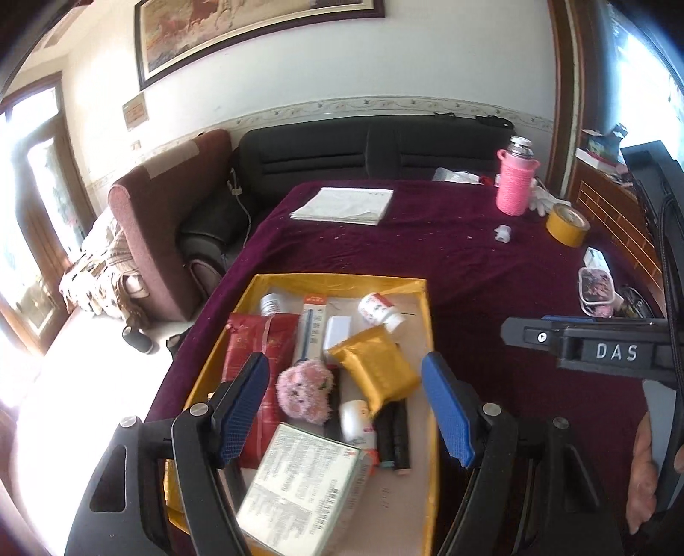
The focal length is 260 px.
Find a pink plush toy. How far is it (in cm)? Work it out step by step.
Position in the image: (305, 390)
Endpoints: (276, 389), (330, 393)
Apparent size = sqrt((330 - 276)^2 + (393 - 389)^2) = 54 px
True size ≈ 4.7 cm
Depth = focal length * true size / apparent size = 260 * 4.7 / 54 = 22.6 cm
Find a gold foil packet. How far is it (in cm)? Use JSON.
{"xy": [376, 369], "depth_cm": 21.5}
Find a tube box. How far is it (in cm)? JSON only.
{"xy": [312, 327], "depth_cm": 29.3}
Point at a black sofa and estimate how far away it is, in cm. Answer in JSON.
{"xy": [376, 154], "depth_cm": 127.7}
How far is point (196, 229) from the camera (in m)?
1.117
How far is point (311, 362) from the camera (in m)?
0.225
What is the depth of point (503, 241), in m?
0.419
